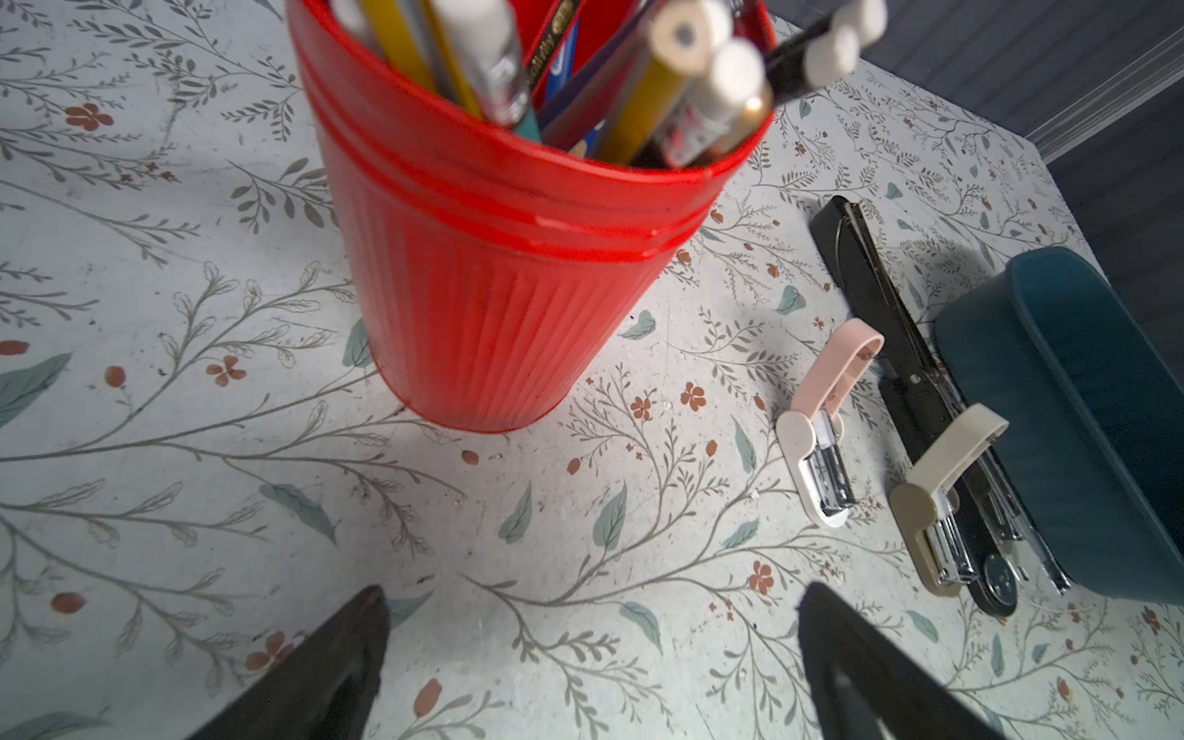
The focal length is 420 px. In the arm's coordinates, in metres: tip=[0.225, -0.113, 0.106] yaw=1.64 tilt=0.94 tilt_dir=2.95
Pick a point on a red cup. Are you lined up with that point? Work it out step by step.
Red cup: at (500, 288)
Spot straight below the gripper: (512, 594)
Offset right in the image: about -0.028 m
Offset up in the image: about 0.058 m
Image right, in the arm's axes = (cos(yaw), sin(yaw)) = (cos(1.64), sin(1.64)) = (-0.069, 0.998)
Image up, in the arm's axes = (-sin(yaw), cos(yaw)) = (-0.998, -0.069)
Move = offset right * image right + offset up * image up = -0.028 * (-0.069, 0.998) + 0.058 * (-0.998, -0.069) = (-0.056, -0.032) m
New position = tip + move = (0.225, -0.113) + (-0.056, -0.032) = (0.169, -0.145) m
Length of the move = sqrt((-0.056)^2 + (-0.032)^2) = 0.064 m
Lined up (within 0.02 m)? 0.064 >= 0.02, so no
